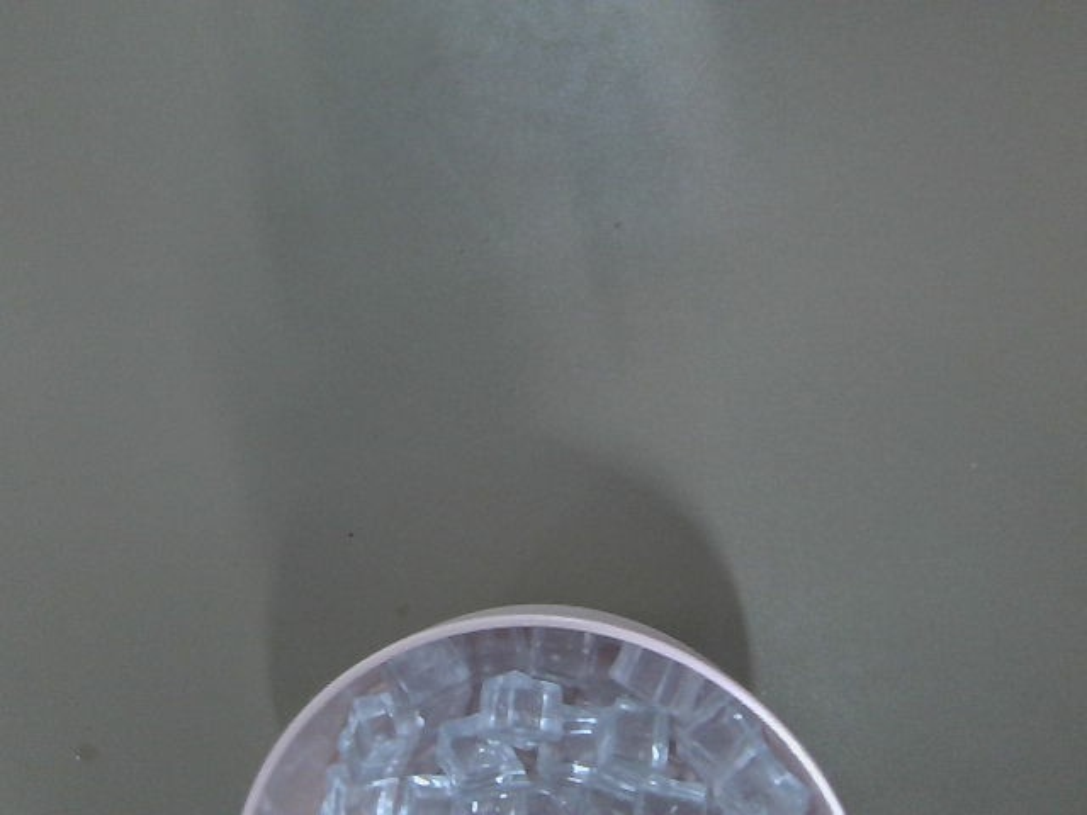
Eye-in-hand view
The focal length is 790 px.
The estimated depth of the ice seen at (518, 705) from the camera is 278 mm.
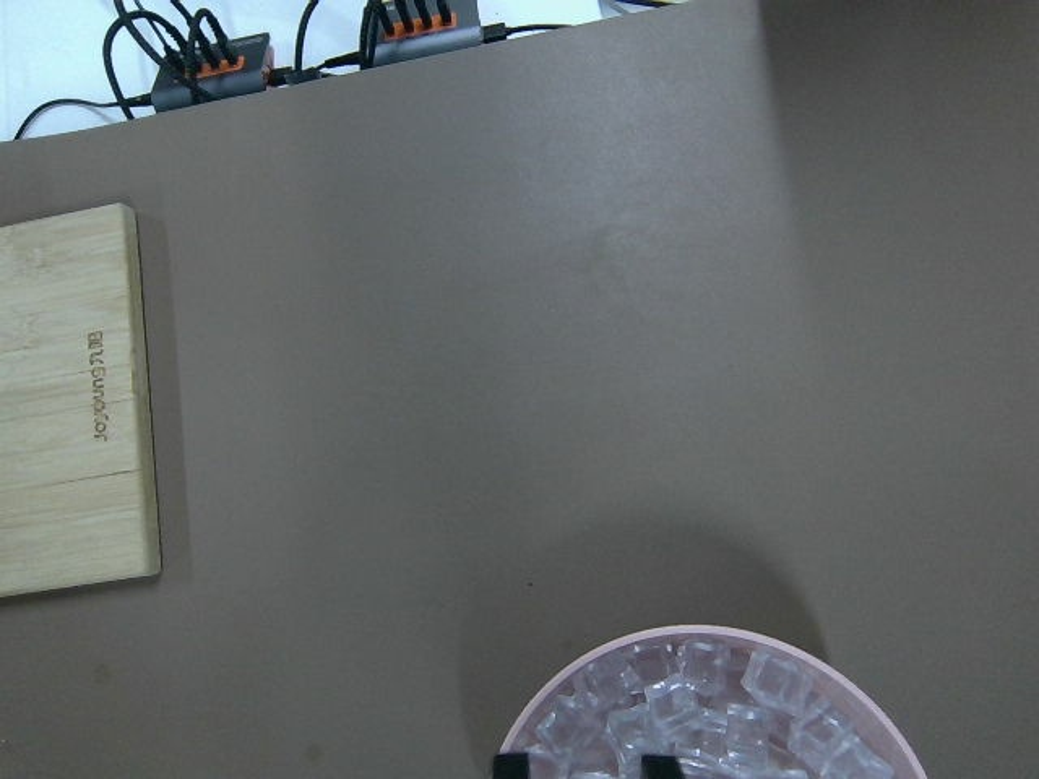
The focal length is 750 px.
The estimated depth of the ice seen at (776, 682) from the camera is 352 mm.
